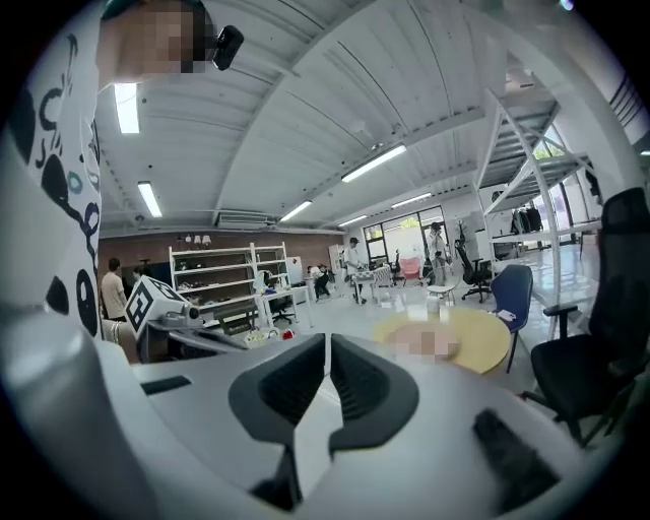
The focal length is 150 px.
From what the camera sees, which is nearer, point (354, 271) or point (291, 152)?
point (291, 152)

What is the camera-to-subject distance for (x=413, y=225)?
4.932m

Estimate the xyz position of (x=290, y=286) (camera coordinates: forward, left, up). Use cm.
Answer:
(279.4, 69.6, -50.4)

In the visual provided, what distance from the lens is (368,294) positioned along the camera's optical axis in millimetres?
4369

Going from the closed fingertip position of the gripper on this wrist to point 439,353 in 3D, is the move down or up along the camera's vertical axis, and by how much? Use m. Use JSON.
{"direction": "down", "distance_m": 0.264}

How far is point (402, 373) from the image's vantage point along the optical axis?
0.058 m

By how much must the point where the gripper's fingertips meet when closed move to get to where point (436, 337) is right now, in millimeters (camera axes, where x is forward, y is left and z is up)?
(388, -434, -255)

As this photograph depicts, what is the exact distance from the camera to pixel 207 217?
3.380 metres

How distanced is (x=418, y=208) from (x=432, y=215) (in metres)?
0.544

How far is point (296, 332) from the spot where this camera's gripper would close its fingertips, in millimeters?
2842

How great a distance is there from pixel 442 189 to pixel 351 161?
381.6cm

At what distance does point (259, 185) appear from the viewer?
2.905 meters

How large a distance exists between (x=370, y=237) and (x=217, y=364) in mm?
5531

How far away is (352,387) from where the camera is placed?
80 mm

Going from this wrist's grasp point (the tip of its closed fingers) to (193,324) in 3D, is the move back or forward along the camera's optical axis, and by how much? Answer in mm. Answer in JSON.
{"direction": "forward", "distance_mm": 66}

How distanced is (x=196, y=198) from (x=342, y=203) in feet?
12.884

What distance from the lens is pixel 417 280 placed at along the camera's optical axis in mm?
4547

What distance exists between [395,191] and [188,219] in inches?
232.40

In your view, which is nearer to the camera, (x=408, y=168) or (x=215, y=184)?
(x=215, y=184)

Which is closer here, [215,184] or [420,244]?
[215,184]

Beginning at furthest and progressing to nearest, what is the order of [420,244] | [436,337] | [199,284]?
[420,244]
[199,284]
[436,337]

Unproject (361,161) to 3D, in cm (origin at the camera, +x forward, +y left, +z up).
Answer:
(275.9, -66.4, 198.6)

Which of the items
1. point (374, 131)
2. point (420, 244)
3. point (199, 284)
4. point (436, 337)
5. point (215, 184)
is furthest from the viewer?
point (420, 244)

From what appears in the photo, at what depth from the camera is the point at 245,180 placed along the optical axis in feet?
8.570

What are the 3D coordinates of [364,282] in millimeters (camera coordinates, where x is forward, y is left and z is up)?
(3525, -843, -538)

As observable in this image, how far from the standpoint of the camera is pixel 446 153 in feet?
8.125

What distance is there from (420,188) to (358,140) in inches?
104.15
